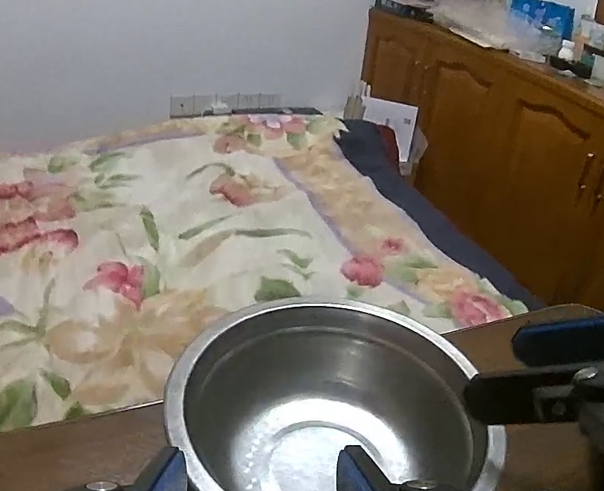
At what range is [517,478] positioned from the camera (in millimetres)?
235

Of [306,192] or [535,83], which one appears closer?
[306,192]

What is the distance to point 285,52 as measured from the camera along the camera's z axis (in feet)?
6.845

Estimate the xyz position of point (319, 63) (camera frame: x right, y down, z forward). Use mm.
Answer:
(73, -717, 2163)

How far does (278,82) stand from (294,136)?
934 mm

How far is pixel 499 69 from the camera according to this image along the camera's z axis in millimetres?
1567

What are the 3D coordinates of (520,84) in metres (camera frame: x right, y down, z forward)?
(0.621, -0.474, 1.501)

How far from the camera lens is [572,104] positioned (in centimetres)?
134.1

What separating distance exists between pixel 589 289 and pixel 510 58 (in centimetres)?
70.7

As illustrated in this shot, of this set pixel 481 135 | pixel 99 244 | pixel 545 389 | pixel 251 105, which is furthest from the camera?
pixel 251 105

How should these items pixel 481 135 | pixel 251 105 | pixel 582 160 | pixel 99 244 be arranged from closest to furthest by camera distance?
pixel 99 244 < pixel 582 160 < pixel 481 135 < pixel 251 105

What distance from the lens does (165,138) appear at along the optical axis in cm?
122.4

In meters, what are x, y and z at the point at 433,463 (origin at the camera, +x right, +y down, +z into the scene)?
(0.053, 0.084, 0.207)

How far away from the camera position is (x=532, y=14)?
1.725 meters

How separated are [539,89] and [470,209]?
0.478m

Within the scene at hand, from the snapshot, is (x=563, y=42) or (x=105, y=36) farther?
(x=105, y=36)

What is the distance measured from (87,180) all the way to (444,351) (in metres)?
0.956

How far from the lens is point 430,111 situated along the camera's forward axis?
1.901 m

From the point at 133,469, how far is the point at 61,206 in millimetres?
827

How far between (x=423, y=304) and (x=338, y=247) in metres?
0.181

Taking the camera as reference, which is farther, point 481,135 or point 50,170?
point 481,135

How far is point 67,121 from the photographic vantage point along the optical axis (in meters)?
1.854

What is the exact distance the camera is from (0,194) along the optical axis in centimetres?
96.2
